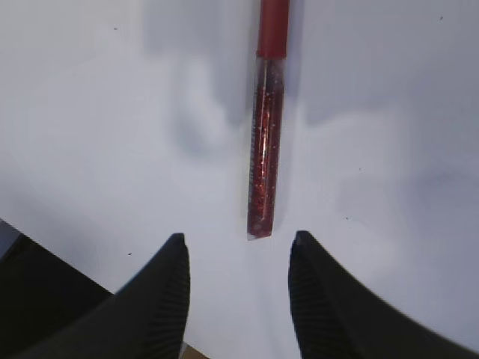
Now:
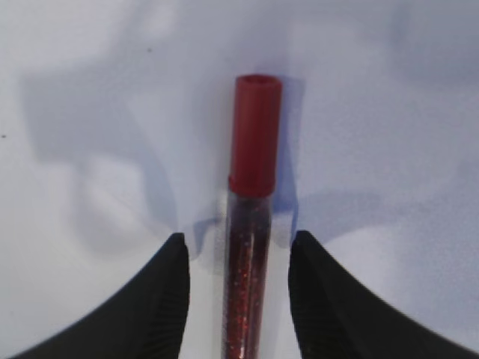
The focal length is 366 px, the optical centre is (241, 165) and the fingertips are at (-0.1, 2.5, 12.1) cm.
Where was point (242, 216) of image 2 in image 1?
[265, 73]
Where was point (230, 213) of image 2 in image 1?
[256, 73]
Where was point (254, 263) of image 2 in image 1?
[272, 111]
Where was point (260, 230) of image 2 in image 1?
[276, 84]
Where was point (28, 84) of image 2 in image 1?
out of view
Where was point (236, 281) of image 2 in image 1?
[260, 126]
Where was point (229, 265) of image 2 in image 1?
[255, 115]
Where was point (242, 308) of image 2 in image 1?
[264, 149]
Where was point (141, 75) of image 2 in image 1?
out of view
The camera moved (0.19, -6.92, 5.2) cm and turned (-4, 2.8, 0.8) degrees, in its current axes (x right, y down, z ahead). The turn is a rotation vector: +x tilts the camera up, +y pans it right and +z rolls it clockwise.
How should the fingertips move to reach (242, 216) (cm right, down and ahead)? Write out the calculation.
In image 1: (265, 73)
Lens distortion: small
Without the rotation = (265, 73) rotated by (4, -2.8, -0.8) degrees = (246, 45)
Shift in y = 45 - 216 = -171 px
Pixels from centre = 45 - 165 = -120 px
Depth = (focal length · move down - pixels from centre · move ahead) / shift = (366 · (-6.92) - (-120) · 5.2) / (-171) = (-2532.72 - (-624)) / (-171) = -1908.72 / (-171) = 11.2 cm
Right of the camera = (x - centre x) · depth / focal length = (242 - 241) · 11.2 / 366 = 0.0 cm
Down from the camera = (y - centre y) · depth / focal length = (216 - 165) · 11.2 / 366 = 1.6 cm
Offset = (right, down, depth) - fingertips = (0.0, 1.6, 11.2) - (-0.1, 2.5, 12.1) = (0.1, -0.9, -0.9) cm
Between the fingers? maybe
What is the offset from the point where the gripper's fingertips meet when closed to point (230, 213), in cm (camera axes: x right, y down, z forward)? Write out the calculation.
In image 1: (256, 73)
Lens distortion: small
Without the rotation = (256, 73) rotated by (4, -2.8, -0.8) degrees = (237, 45)
Shift in y = 45 - 213 = -168 px
Pixels from centre = 45 - 165 = -120 px
Depth = (focal length · move down - pixels from centre · move ahead) / shift = (366 · (-6.92) - (-120) · 5.2) / (-168) = (-2532.72 - (-624)) / (-168) = -1908.72 / (-168) = 11.4 cm
Right of the camera = (x - centre x) · depth / focal length = (230 - 241) · 11.4 / 366 = -0.3 cm
Down from the camera = (y - centre y) · depth / focal length = (213 - 165) · 11.4 / 366 = 1.5 cm
Offset = (right, down, depth) - fingertips = (-0.3, 1.5, 11.4) - (-0.1, 2.5, 12.1) = (-0.2, -1.0, -0.7) cm
Between the fingers? maybe
